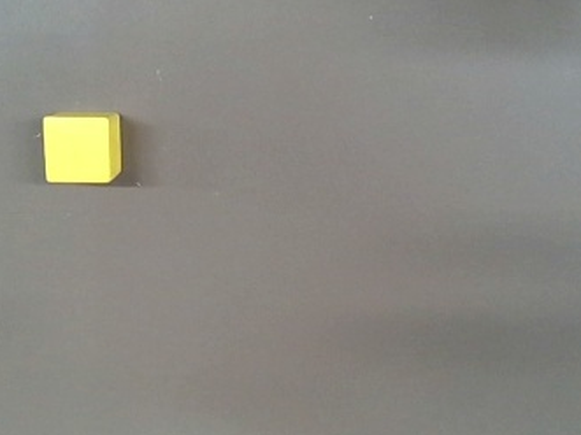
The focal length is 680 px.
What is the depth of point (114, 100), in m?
0.55
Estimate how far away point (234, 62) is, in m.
0.54
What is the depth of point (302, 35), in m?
0.54
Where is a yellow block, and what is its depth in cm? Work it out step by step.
Pixel: (79, 141)
Opposite edges: (44, 148), (120, 148)
Span in the image = 120 - 44 = 76 px
Actual span: about 5.6 cm
Depth = focal length * actual span / span in the image = 680 * 5.6 / 76 = 50.1 cm
